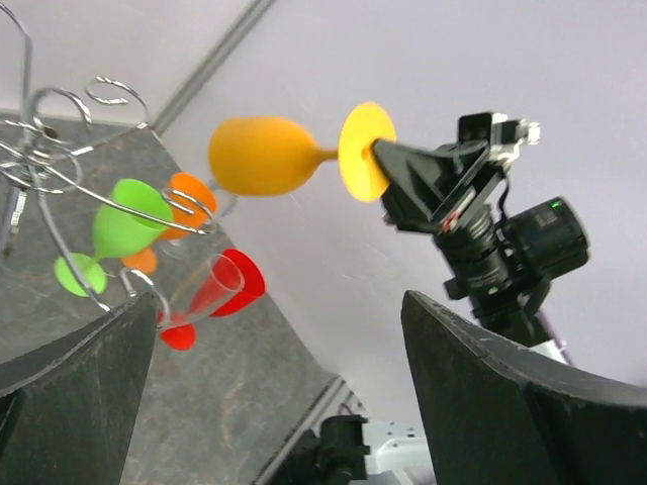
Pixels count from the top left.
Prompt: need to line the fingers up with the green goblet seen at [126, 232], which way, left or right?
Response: left

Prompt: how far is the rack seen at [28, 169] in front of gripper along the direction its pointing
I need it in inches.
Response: 4.2

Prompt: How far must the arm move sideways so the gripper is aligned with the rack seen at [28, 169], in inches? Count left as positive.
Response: 5.6

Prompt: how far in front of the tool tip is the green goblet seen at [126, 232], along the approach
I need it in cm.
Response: 27.1

